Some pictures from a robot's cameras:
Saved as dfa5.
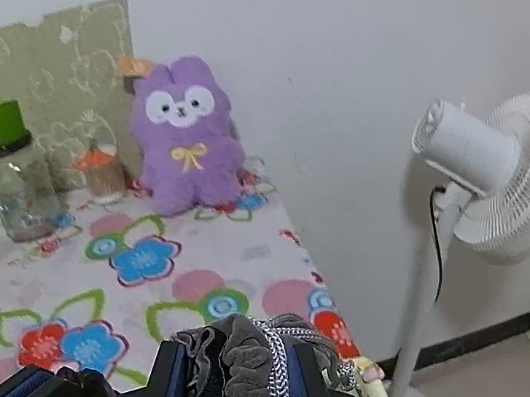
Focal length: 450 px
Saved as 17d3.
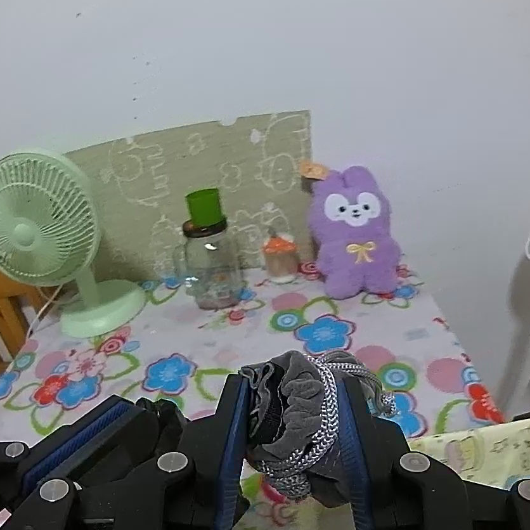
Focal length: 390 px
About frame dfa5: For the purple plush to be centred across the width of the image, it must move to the right.
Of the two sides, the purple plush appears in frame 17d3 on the right.
